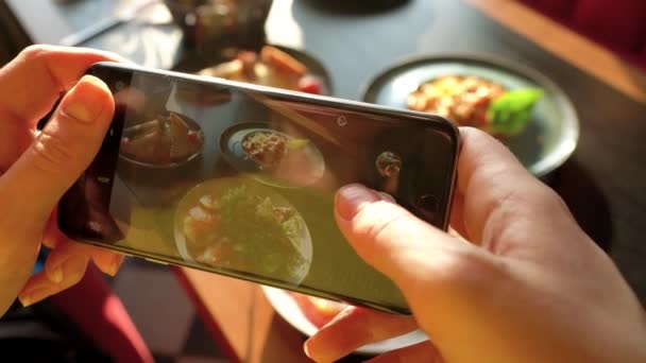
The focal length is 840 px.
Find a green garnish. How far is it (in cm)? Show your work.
Location: (513, 110)
Opposite edges: (491, 128), (541, 89)
Size in the image = √((541 - 491)² + (128 - 89)²) = 63 px
Actual size ≈ 7.5 cm
Distance = focal length × actual size / size in the image = 840 × 7.5 / 63 = 100.0 cm
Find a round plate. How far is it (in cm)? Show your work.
Location: (510, 74)
Opposite edges: (391, 68), (578, 134)
Size in the image = √((578 - 391)² + (134 - 68)²) = 198 px
Actual size ≈ 24.2 cm
Distance = focal length × actual size / size in the image = 840 × 24.2 / 198 = 102.7 cm
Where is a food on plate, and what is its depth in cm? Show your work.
Location: (476, 103)
Opposite edges: (410, 93), (531, 111)
Size in the image = √((531 - 410)² + (111 - 93)²) = 122 px
Actual size ≈ 14.8 cm
Distance = focal length × actual size / size in the image = 840 × 14.8 / 122 = 101.9 cm
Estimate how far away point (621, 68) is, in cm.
109.7
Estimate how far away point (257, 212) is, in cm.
72.6
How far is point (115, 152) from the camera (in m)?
0.733
